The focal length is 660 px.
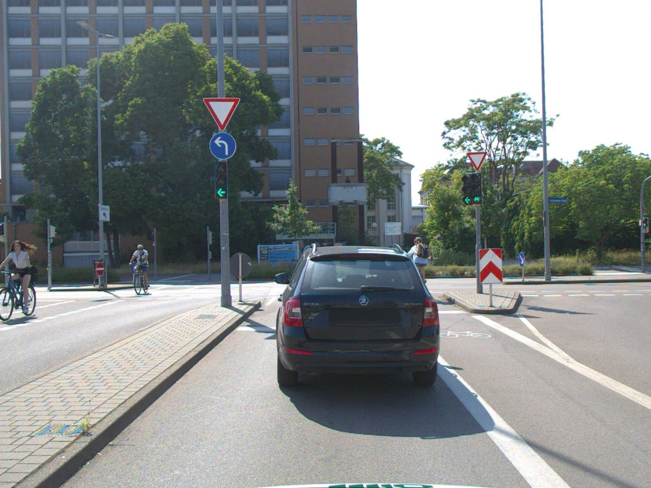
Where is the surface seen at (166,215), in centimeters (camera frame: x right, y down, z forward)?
(-1257, -215, 5223)

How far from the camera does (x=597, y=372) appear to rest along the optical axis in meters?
7.84

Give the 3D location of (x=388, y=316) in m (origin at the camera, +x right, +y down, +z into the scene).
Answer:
(0.61, 0.67, 6.33)

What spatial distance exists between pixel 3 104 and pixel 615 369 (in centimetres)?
8519

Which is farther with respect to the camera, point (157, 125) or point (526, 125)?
point (526, 125)

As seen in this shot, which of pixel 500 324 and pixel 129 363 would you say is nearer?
pixel 129 363

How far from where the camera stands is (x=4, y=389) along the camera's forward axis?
7.17 m

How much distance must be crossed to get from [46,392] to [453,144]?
6876 cm

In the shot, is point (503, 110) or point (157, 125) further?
point (503, 110)

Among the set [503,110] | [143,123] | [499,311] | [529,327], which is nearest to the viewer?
[529,327]

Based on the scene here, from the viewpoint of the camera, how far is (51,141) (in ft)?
169

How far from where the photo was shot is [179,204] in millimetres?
52896

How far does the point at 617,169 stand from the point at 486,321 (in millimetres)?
35726

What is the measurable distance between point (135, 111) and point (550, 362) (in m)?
47.2

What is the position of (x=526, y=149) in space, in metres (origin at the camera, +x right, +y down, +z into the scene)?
(20.56, -9.28, 66.62)

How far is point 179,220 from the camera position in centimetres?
5232

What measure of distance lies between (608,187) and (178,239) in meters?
32.3

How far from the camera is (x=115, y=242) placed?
188 feet

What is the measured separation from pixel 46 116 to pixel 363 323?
172 feet

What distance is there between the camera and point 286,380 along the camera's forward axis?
20.5 feet

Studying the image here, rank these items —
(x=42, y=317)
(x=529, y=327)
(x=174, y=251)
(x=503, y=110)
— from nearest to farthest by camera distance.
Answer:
1. (x=529, y=327)
2. (x=42, y=317)
3. (x=174, y=251)
4. (x=503, y=110)

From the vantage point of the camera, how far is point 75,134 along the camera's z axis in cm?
5228

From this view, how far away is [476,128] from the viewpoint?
67.4 meters
